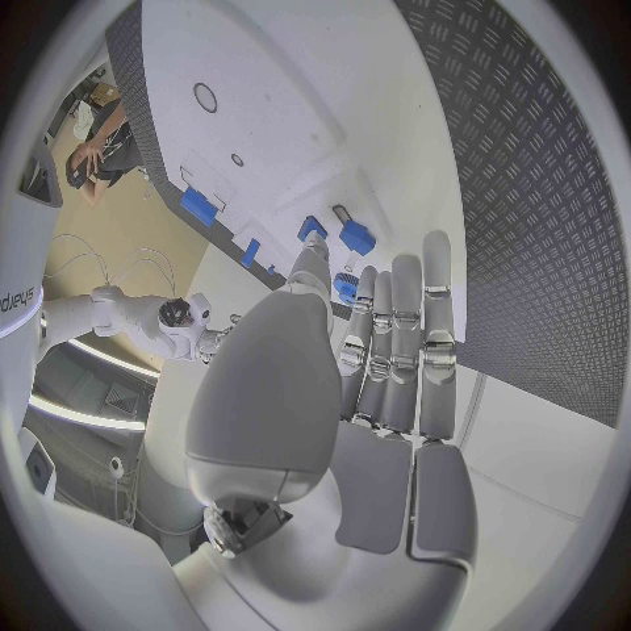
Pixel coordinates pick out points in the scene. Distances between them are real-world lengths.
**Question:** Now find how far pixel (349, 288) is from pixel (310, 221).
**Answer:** 98 mm

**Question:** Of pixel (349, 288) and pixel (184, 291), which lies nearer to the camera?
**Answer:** pixel (349, 288)

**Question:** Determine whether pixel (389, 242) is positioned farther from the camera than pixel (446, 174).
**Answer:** yes

